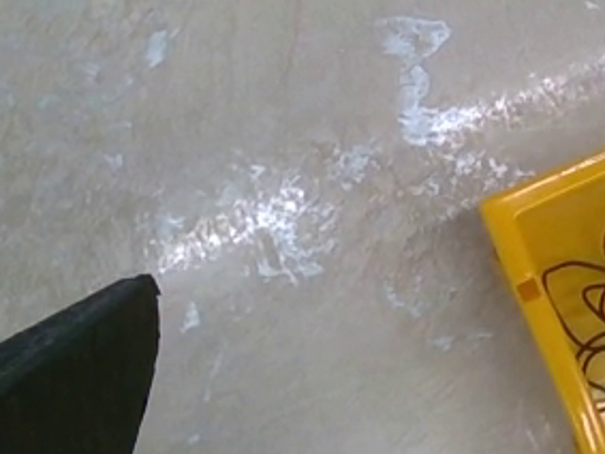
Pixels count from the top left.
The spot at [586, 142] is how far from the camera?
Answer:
35.2 centimetres
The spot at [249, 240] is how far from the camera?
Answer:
37.4 centimetres
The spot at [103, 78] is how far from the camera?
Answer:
38.0 centimetres
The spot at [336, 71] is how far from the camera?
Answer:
36.6 centimetres
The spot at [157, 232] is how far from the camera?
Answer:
37.9 centimetres
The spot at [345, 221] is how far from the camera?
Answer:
36.8 centimetres
